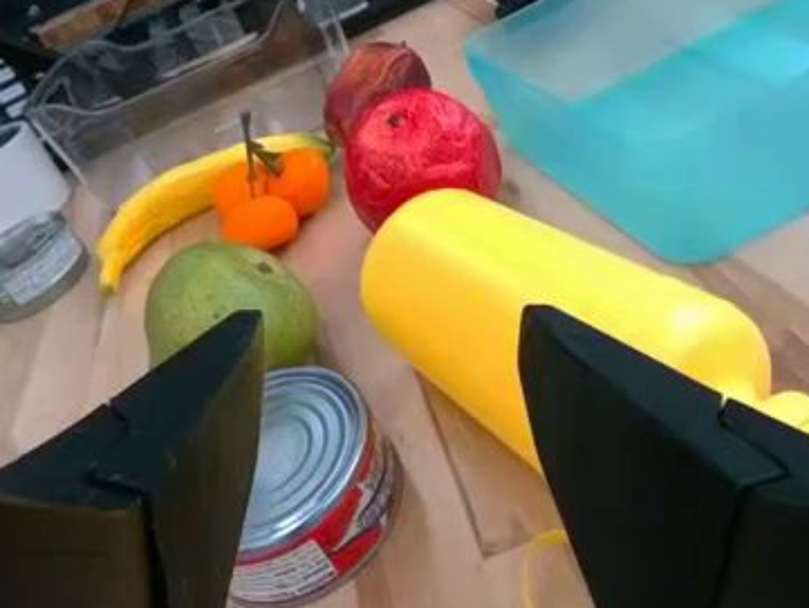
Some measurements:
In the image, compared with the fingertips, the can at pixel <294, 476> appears lower.
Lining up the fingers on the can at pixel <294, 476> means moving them 25mm to the left and 115mm down.
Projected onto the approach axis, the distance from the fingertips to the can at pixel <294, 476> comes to 112mm.
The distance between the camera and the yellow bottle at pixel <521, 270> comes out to 238mm.
